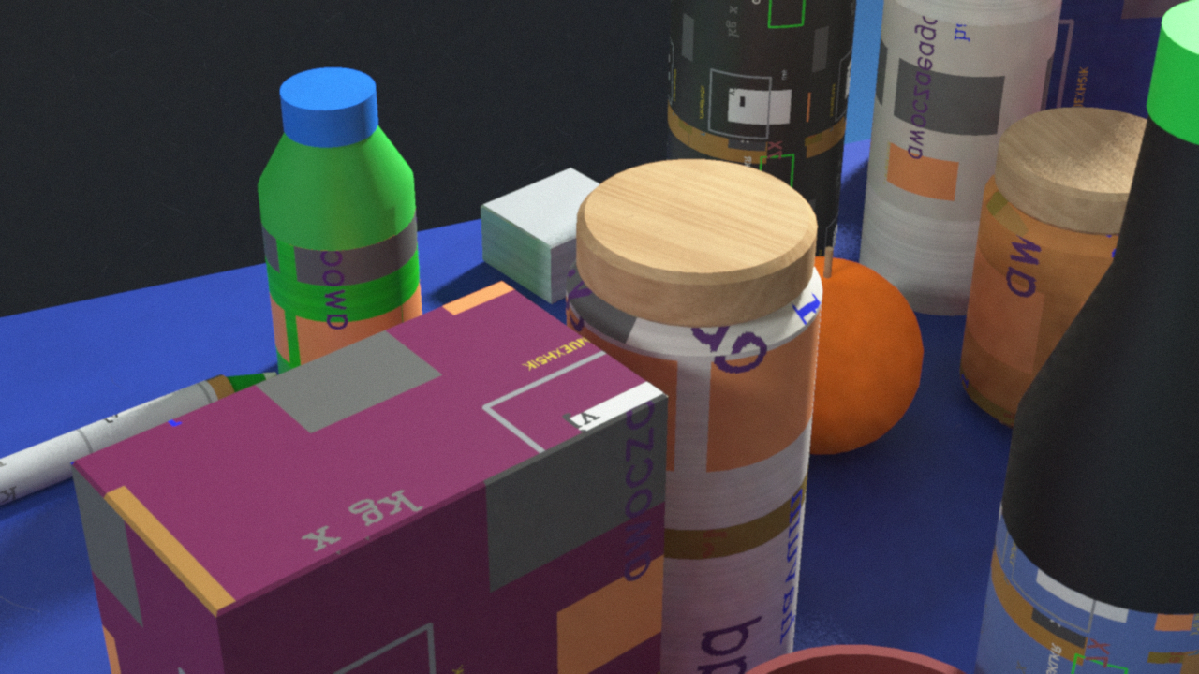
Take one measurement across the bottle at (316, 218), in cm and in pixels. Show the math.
True size ≈ 5.0 cm
Edges: (261, 225), (415, 208)
Apparent size = sqrt((415 - 261)^2 + (225 - 208)^2) = 155 px
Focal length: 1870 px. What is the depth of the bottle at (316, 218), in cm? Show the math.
Depth = focal length * true size / apparent size = 1870 * 5.0 / 155 = 60.3 cm
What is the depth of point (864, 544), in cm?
57.6
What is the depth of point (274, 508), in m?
0.36
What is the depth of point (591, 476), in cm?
38.7
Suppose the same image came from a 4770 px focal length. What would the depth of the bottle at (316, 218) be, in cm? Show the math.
Depth = focal length * true size / apparent size = 4770 * 5.0 / 155 = 153.9 cm
